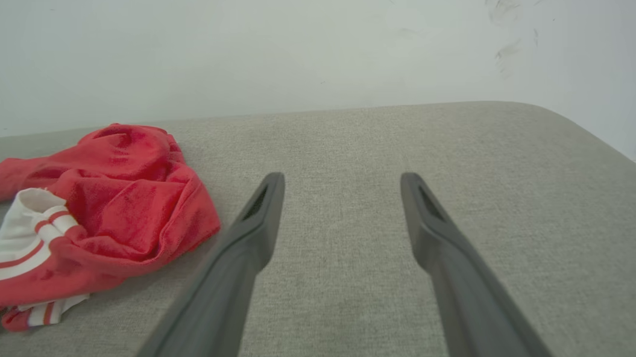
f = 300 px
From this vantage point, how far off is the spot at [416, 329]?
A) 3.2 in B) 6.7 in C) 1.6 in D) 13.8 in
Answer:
B
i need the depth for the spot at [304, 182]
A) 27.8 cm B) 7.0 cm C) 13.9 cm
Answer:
A
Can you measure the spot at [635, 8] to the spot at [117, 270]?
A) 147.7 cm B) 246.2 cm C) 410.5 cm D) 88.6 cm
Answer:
D
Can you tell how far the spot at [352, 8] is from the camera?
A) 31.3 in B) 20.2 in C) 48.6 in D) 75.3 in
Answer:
B
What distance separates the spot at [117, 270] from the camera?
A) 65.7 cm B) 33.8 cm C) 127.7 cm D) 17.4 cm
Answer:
D
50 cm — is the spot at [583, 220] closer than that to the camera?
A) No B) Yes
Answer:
B
